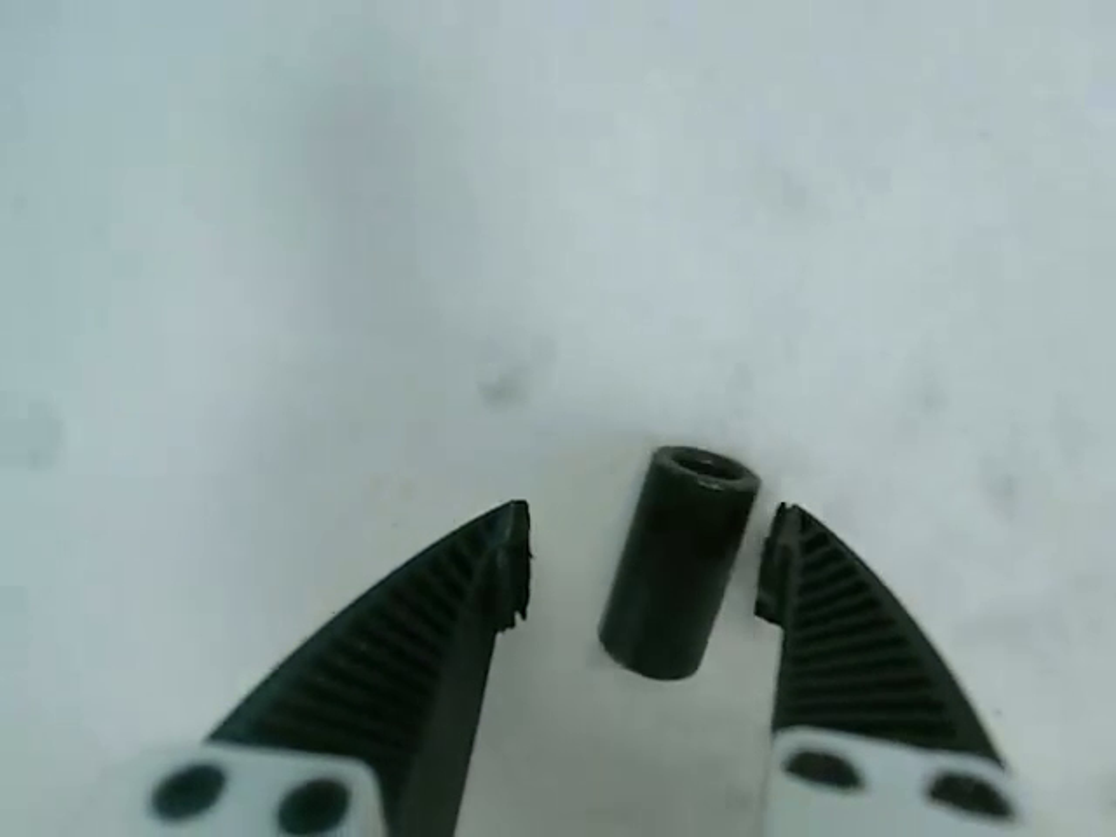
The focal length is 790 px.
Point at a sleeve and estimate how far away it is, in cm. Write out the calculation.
Location: (679, 558)
Opposite edges: (638, 674), (712, 452)
Apparent size = √((712 − 638)² + (674 − 452)²) = 234 px
Physical size ≈ 4.3 cm
Distance from the camera = focal length × physical size ÷ apparent size = 790 × 4.3 ÷ 234 = 14.5 cm
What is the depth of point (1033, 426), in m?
0.118
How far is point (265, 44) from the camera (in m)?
0.173
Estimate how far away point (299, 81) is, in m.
0.170
